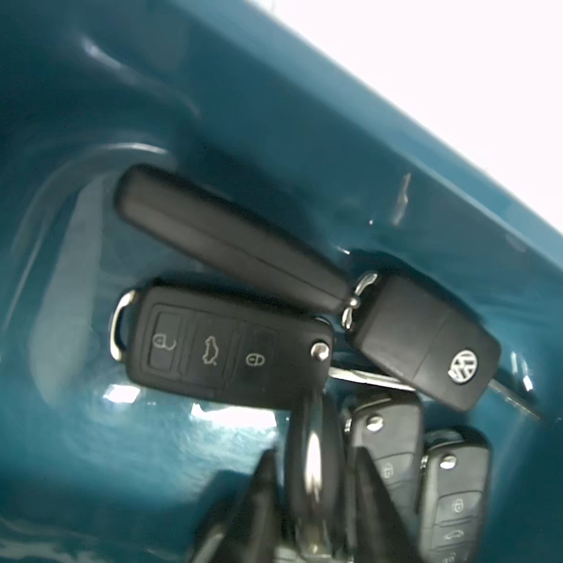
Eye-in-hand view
So how far away from us is the buttoned car key located at (222, 348) in this picture, in inches? A rough figure will do.
Answer:
approx. 4 in
So how long's the buttoned car key located at (222, 348), in inches? A rough figure will do.
Answer:
approx. 3 in
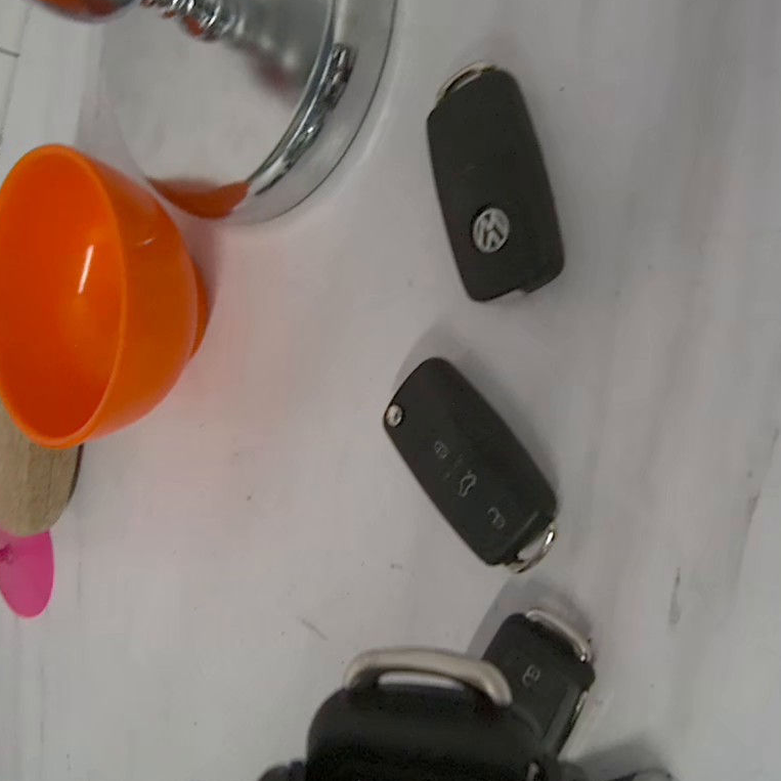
So how far away from us is the black car key located at (488, 169) in this picture, in inches? A rough figure will do.
Answer:
approx. 8 in
So how long's the black car key located at (488, 169), in inches? A rough figure will do.
Answer:
approx. 3 in
